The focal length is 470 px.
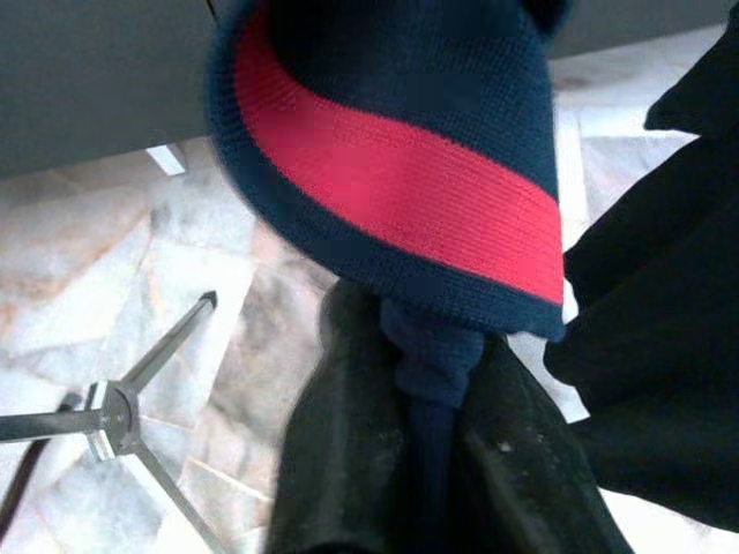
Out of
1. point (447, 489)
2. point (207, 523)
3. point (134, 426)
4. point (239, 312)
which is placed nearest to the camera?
point (447, 489)

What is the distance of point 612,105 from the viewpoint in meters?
0.927

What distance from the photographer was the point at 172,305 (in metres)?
0.832

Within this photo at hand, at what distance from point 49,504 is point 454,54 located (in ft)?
3.086

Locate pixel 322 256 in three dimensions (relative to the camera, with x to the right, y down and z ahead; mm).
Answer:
(-7, -3, 63)

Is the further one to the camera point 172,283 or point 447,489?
point 172,283

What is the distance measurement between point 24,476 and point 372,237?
95.1 centimetres

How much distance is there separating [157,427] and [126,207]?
1.388ft

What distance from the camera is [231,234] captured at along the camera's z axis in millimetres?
864

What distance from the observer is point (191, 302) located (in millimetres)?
830

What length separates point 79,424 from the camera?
44.3 cm

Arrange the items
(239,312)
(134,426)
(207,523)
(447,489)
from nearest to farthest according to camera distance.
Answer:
1. (447,489)
2. (134,426)
3. (207,523)
4. (239,312)

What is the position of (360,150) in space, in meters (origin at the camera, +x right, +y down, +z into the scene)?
(-0.002, -0.018, 0.066)

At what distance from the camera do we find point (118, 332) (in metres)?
0.823

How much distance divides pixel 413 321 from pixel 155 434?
82.8cm

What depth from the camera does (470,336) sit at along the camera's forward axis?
6.2 cm

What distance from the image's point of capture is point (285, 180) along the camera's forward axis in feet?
0.218

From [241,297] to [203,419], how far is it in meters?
0.213

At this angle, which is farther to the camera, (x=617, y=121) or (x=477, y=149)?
(x=617, y=121)

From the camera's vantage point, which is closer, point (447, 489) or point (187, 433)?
point (447, 489)

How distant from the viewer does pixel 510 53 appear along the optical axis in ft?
0.212

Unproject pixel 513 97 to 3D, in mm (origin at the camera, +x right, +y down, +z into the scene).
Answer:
(19, -25, 64)

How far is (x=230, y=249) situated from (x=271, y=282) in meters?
0.104
